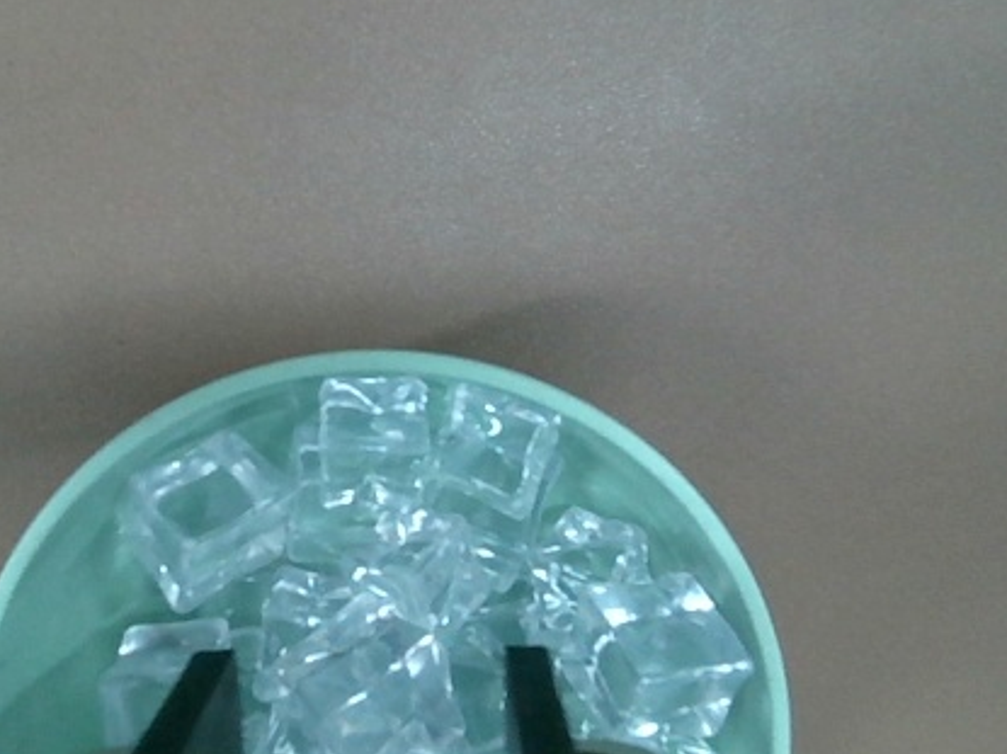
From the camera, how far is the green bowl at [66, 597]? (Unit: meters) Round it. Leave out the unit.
0.16

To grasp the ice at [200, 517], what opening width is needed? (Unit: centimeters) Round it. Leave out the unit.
3

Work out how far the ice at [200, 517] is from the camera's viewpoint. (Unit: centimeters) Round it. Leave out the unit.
17

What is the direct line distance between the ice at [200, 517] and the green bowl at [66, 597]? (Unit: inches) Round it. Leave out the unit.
1

